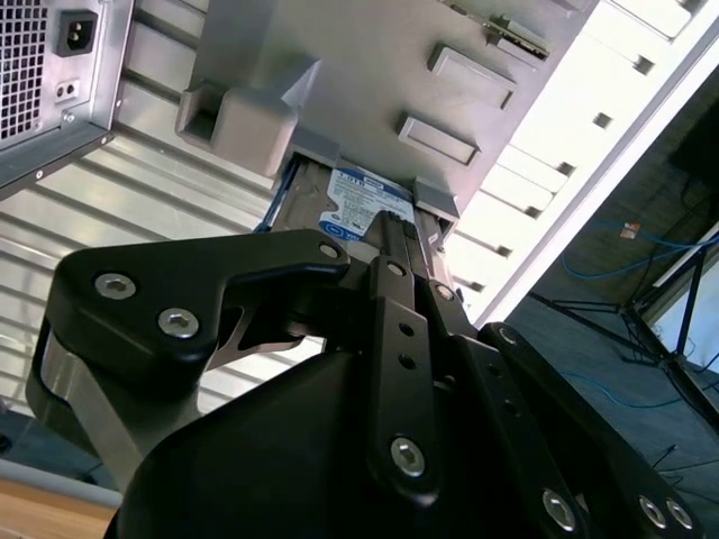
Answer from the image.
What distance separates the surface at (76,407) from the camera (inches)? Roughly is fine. 3 in.
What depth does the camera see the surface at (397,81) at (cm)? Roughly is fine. The depth is 29 cm.
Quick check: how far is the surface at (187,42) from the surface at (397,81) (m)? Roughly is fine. I get 0.14 m.
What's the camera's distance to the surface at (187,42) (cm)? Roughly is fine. Roughly 29 cm.
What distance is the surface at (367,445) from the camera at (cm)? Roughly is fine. Looks like 6 cm.
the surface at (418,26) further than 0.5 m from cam nope
